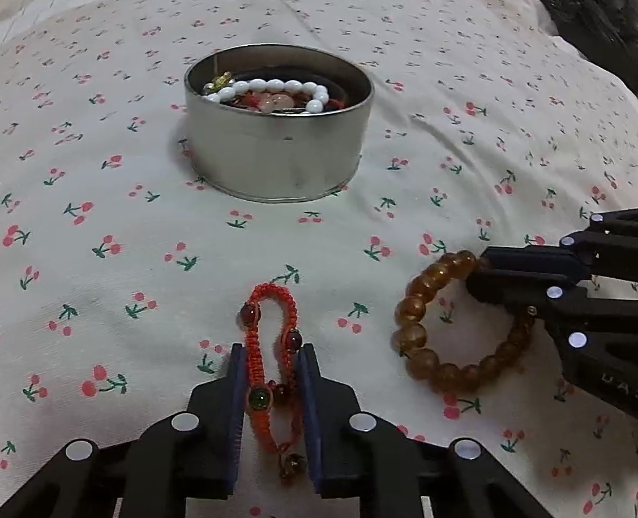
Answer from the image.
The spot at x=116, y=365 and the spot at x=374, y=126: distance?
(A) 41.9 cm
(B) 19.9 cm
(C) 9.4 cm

B

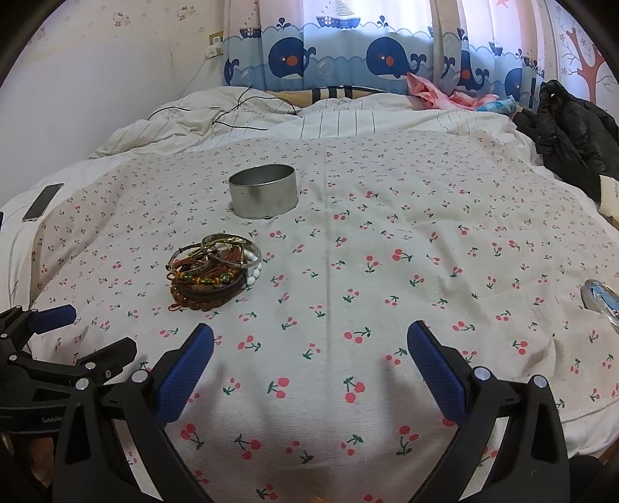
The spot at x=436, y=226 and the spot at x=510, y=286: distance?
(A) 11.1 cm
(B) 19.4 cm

A

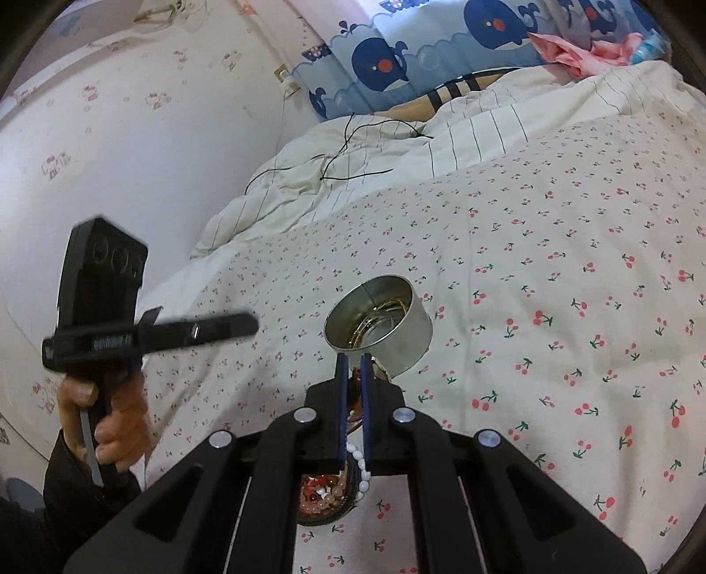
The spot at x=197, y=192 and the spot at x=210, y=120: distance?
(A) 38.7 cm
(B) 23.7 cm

A

